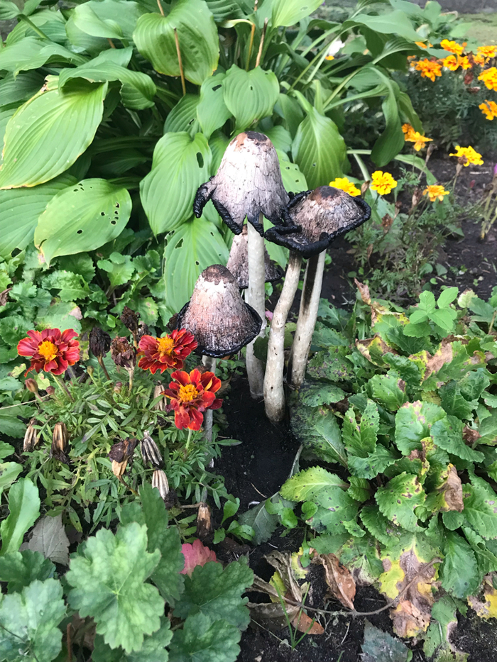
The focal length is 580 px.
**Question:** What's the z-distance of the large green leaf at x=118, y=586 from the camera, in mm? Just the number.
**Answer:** 369

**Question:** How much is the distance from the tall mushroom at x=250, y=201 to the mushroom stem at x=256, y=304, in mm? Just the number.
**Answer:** 118

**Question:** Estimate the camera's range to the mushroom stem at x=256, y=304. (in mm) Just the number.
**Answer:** 528

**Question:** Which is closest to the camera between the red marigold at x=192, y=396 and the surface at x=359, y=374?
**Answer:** red marigold at x=192, y=396

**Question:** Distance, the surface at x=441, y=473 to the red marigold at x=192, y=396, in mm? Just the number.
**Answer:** 218

